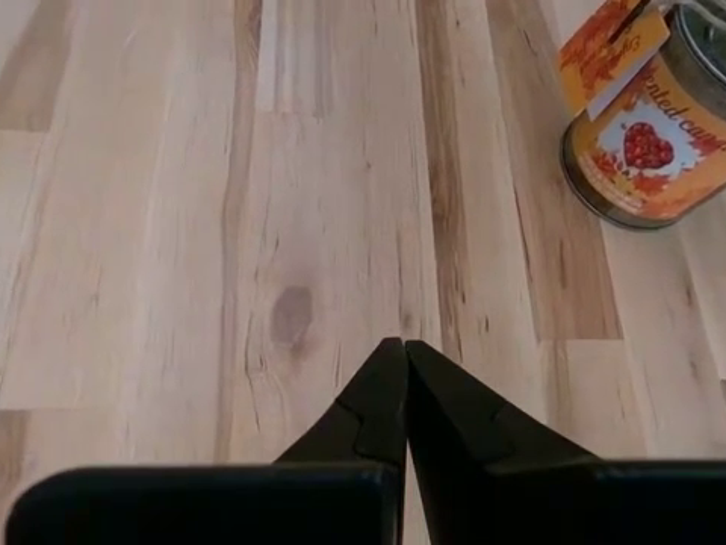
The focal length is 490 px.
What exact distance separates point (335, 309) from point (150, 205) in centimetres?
9.7

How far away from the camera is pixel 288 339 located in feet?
0.680

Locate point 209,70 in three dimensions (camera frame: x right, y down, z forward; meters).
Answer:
(-0.079, -0.104, 0.253)

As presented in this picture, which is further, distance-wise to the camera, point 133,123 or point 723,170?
point 133,123

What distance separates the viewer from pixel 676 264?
9.57 inches

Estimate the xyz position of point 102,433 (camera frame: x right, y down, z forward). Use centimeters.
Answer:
(-9.9, 6.1, 18.6)

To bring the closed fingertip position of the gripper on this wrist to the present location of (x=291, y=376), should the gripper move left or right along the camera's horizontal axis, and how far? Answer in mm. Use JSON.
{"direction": "left", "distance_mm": 41}

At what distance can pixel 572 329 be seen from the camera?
224 mm

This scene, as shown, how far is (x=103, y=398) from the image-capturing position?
19.0 cm

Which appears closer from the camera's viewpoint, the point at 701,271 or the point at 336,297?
the point at 336,297

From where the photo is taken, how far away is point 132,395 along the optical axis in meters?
0.192

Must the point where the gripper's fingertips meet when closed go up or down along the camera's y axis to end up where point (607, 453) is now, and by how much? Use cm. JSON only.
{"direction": "down", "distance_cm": 5.8}

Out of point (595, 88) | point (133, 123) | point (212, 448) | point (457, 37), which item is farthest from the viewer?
point (457, 37)

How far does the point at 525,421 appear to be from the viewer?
6.8 centimetres

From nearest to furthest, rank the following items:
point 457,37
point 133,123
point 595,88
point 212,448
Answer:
point 212,448, point 595,88, point 133,123, point 457,37

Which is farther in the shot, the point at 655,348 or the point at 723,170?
the point at 655,348

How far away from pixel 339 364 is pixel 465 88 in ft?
0.544

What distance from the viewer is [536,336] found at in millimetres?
220

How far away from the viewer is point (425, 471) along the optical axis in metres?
0.083

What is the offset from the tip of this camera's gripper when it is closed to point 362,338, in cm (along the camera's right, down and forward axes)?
(-1.1, 0.9, 10.2)

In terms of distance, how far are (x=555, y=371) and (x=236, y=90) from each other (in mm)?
206

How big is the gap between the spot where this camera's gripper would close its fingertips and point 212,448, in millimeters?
116

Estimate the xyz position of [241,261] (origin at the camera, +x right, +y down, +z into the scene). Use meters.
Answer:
(-0.054, -0.005, 0.217)

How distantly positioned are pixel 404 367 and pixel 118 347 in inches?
6.03

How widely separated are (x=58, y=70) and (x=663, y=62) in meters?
0.273

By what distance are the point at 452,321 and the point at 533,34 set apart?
0.188 metres

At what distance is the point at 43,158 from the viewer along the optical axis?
0.735ft
